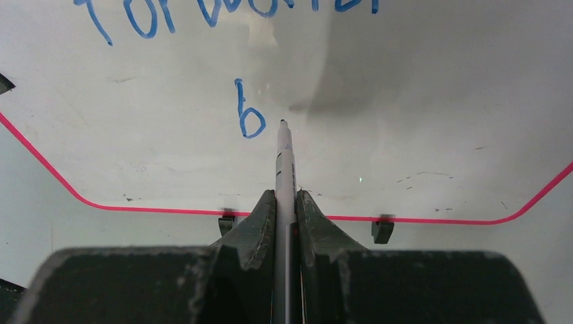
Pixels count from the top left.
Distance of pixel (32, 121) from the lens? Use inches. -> 8.5 in.
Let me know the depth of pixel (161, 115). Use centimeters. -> 20.3 cm.
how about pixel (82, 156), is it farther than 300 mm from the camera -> No.
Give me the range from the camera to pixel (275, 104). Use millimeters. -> 192 mm.
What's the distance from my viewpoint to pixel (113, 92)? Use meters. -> 0.191 m.
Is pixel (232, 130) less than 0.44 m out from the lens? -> Yes.
